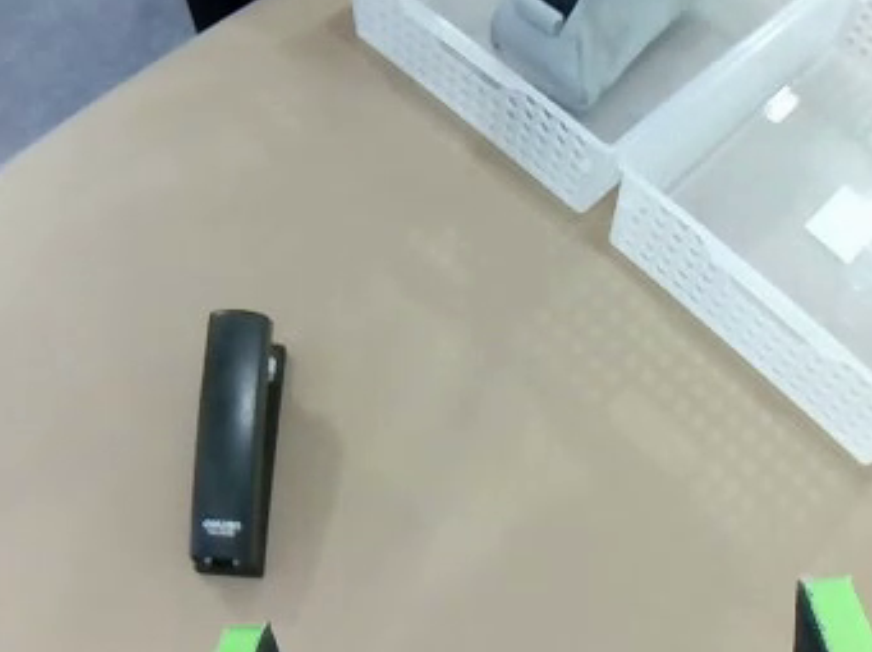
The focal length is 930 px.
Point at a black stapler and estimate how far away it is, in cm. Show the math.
Location: (241, 397)
Edges: (222, 574), (250, 313)
Size in pixels = √((250 − 222)² + (574 − 313)²) = 262 px
True size ≈ 11.8 cm
Depth = focal length × true size ÷ size in pixels = 930 × 11.8 ÷ 262 = 41.9 cm
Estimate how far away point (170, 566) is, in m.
0.42
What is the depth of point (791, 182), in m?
0.55
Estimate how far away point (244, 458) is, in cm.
39.8
